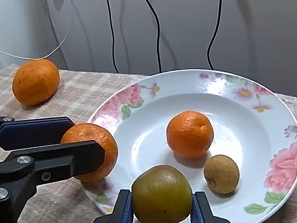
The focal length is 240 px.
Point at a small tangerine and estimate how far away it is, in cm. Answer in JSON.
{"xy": [189, 133], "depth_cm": 17.4}
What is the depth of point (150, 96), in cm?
23.4
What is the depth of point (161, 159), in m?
0.20
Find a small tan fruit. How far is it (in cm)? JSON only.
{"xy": [221, 173], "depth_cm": 15.5}
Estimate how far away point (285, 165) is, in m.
0.15
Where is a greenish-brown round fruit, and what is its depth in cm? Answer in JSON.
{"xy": [162, 195], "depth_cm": 11.0}
